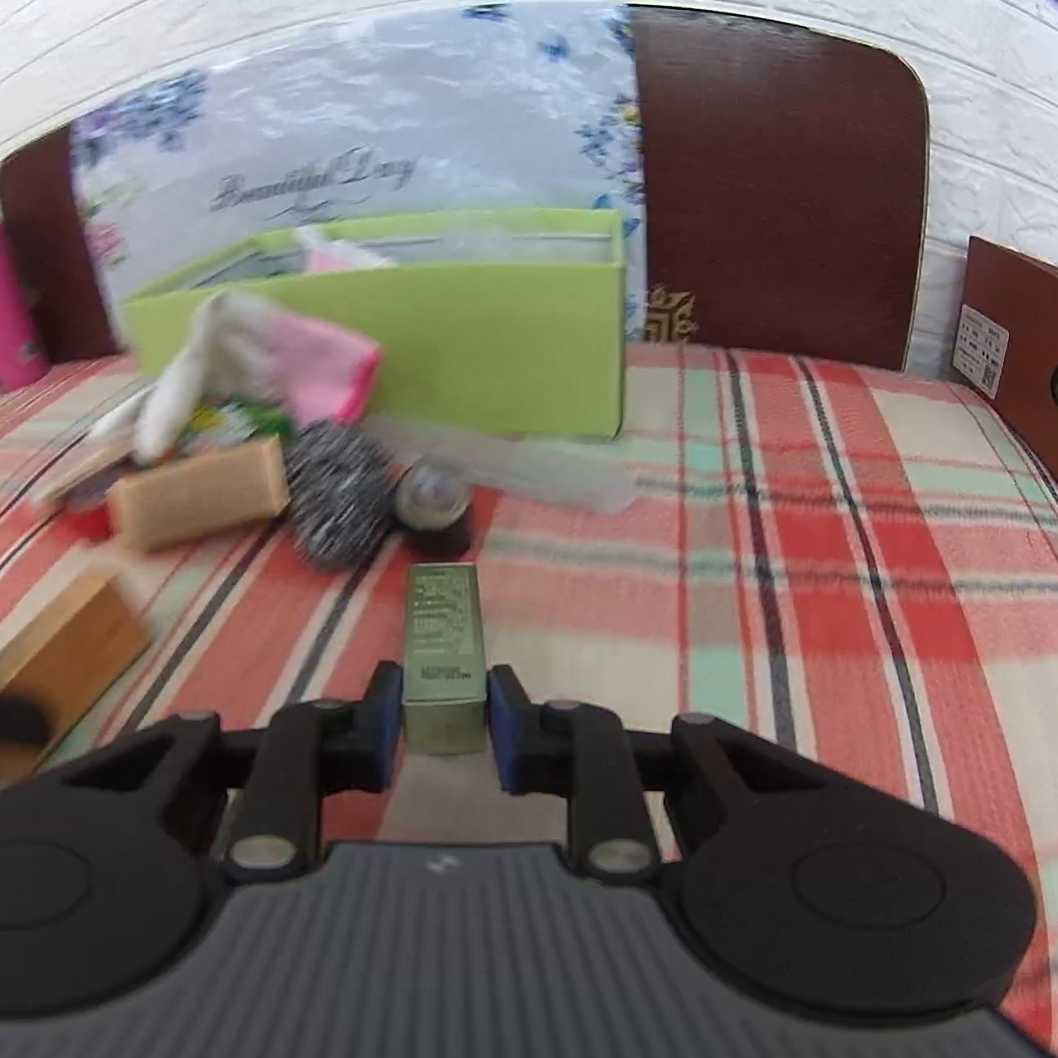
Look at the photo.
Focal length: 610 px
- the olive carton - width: 1.9 cm.
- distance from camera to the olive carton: 14.1 cm.
